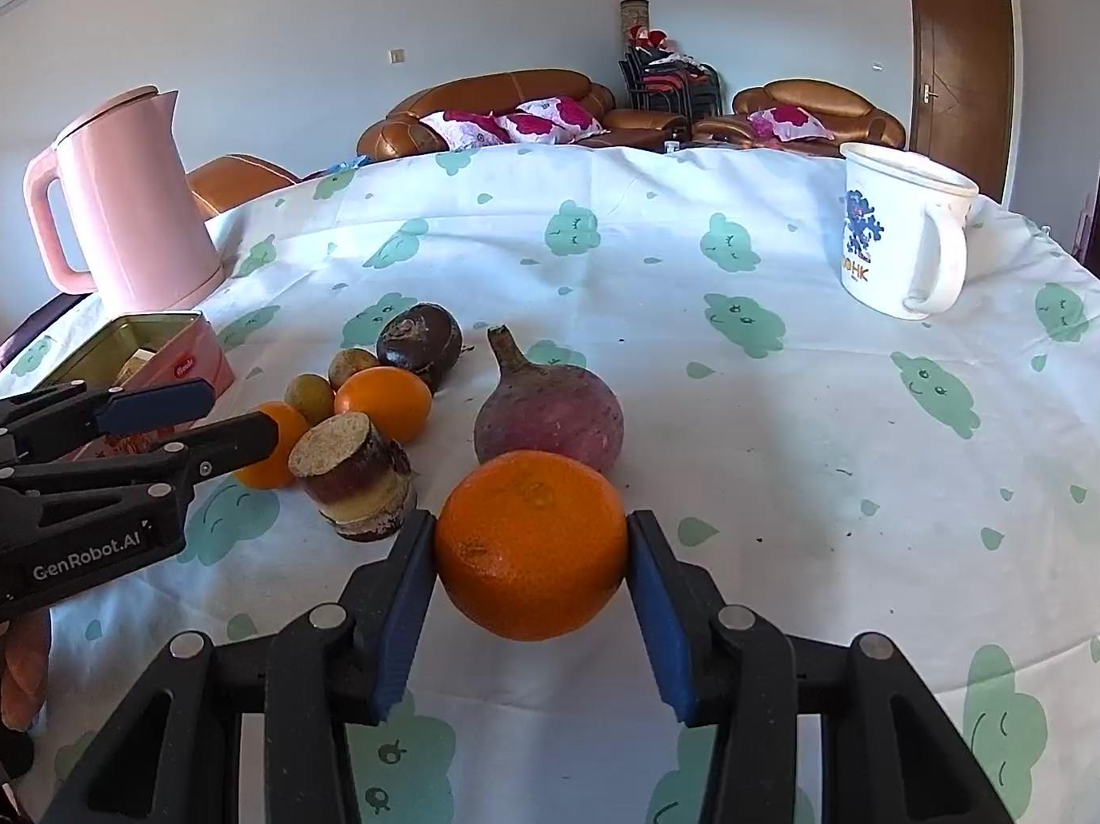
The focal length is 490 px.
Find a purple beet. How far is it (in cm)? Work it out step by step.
Location: (559, 409)
Endpoints: (491, 394), (622, 412)
Size in the image = √((622 - 491)² + (412 - 394)²) = 132 px
Real size ≈ 4.2 cm
Distance from the camera = focal length · real size / size in the image = 490 · 4.2 / 132 = 15.6 cm
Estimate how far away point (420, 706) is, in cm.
11.6
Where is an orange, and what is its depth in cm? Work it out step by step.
Location: (532, 531)
Endpoints: (434, 545), (627, 545)
Size in the image = 627 - 434 = 193 px
Real size ≈ 4.2 cm
Distance from the camera = focal length · real size / size in the image = 490 · 4.2 / 193 = 10.7 cm
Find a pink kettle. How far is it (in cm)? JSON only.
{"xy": [150, 254], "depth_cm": 33.9}
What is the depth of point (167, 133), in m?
0.321
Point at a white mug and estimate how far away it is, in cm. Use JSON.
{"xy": [906, 204], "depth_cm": 19.9}
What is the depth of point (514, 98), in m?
2.673
